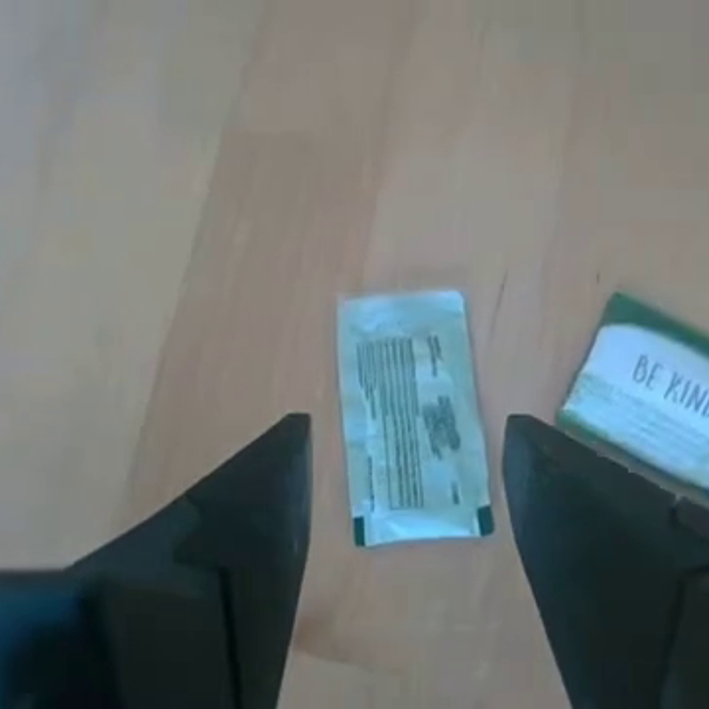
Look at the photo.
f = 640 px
<question>how far is the hand from the white packet at pixel column 408, row 412 at the finger tips
In inches, please. Just the number.</question>
<answer>1.9</answer>
<question>Which way should I jog the tool to line it up with the green-and-white packet at pixel column 678, row 402, left or right?</question>
<answer>right</answer>
<question>tcp to the green-and-white packet at pixel column 678, row 402 along the approach axis, how far
In inches, please. Just the number.</question>
<answer>1.7</answer>
